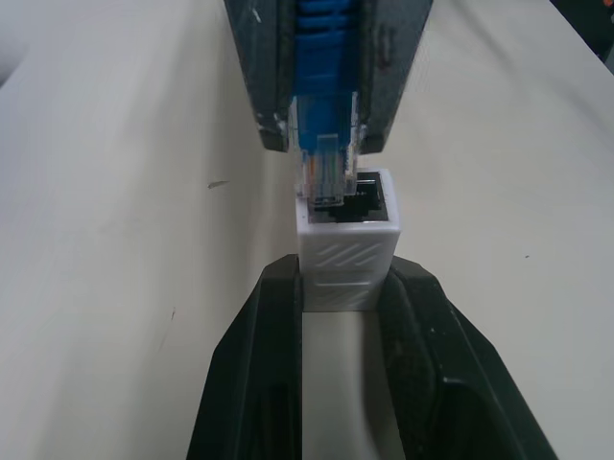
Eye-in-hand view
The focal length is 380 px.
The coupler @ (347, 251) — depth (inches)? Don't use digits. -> Three inches
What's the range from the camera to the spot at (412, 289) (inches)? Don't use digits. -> Three inches
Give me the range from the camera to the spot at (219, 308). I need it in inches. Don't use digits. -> Four inches
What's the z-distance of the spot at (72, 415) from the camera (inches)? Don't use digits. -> Three inches
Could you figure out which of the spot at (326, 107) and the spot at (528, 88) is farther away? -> The spot at (528, 88)
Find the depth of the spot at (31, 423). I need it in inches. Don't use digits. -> Three inches
